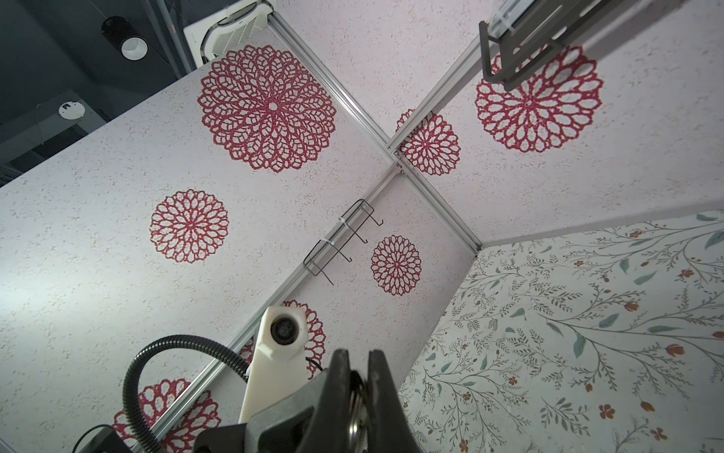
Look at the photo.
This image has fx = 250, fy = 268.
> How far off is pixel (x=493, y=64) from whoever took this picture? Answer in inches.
17.4 inches
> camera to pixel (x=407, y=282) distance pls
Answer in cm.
77.9 centimetres
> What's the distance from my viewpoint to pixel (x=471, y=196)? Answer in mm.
753 millimetres
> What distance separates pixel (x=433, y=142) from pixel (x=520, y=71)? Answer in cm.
33.1 centimetres
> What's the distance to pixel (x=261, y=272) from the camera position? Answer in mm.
646 millimetres
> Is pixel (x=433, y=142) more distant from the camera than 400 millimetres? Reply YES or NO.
YES
